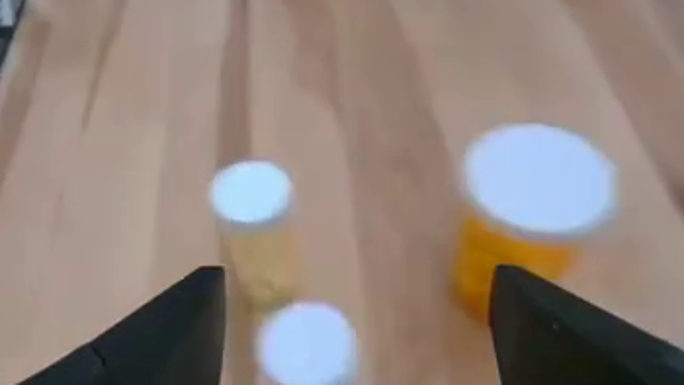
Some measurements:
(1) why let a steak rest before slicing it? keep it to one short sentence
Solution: Resting helps the meat hold on to its juices when it's cut.
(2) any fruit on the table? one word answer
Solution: No
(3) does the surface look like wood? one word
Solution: Yes
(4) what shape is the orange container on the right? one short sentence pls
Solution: It's a cylinder.
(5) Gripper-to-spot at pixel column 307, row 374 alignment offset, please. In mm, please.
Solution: 5 mm to the left, 50 mm down.
